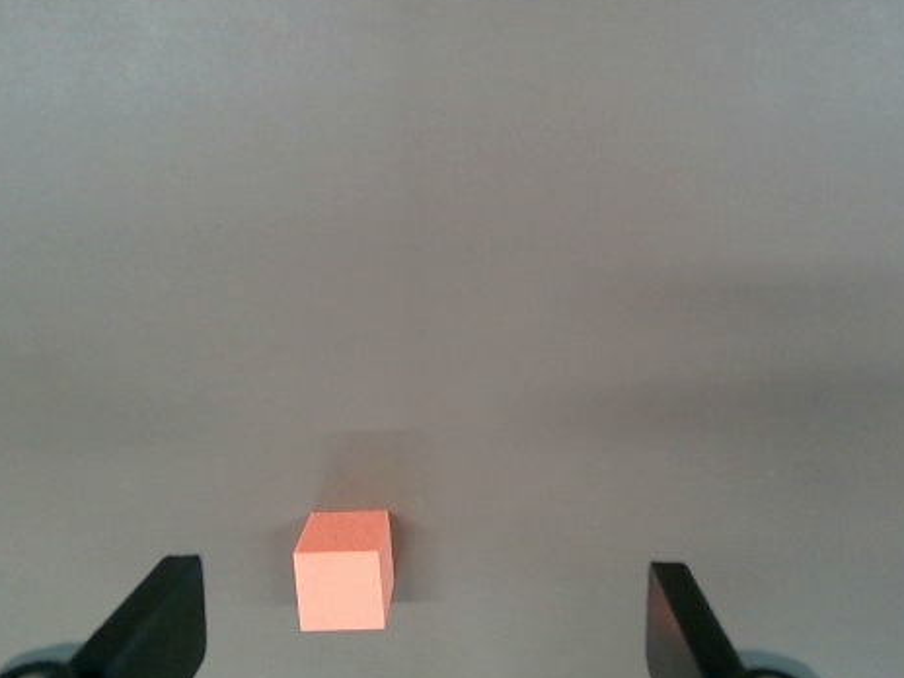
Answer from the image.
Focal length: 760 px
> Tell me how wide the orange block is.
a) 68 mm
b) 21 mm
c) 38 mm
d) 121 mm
a
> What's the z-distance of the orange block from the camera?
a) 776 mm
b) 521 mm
b
